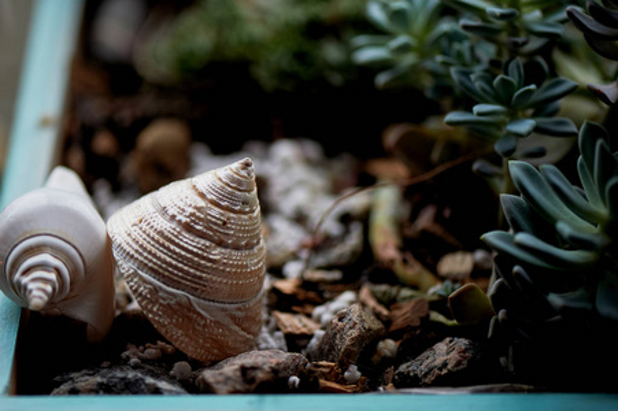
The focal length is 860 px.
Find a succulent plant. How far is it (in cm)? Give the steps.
Position in the image: (513, 104)
Edges: (450, 113), (574, 125)
Size in pixels = sqrt((574 - 450)^2 + (125 - 113)^2) = 125 px
True size: about 3.9 cm
Distance = focal length * true size / size in pixels = 860 * 3.9 / 125 = 26.8 cm
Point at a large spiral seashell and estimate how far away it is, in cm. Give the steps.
Position in the image: (198, 260)
Edges: (187, 180), (210, 359)
Size in pixels = sqrt((210 - 187)^2 + (359 - 180)^2) = 180 px
True size: about 5.3 cm
Distance = focal length * true size / size in pixels = 860 * 5.3 / 180 = 25.3 cm
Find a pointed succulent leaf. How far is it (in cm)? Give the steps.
Position in the image: (555, 254)
Edges: (514, 240), (592, 263)
Size in pixels = sqrt((592 - 514)^2 + (263 - 240)^2) = 81 px
True size: about 2.1 cm
Distance = focal length * true size / size in pixels = 860 * 2.1 / 81 = 22.3 cm
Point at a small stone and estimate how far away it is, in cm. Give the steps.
Position in the image: (115, 382)
Edges: (56, 380), (187, 392)
Size in pixels = sqrt((187 - 56)^2 + (392 - 380)^2) = 132 px
True size: about 3.6 cm
Distance = focal length * true size / size in pixels = 860 * 3.6 / 132 = 23.5 cm
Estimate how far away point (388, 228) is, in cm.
32.6
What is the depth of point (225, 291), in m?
0.252
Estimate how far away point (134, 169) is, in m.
0.367
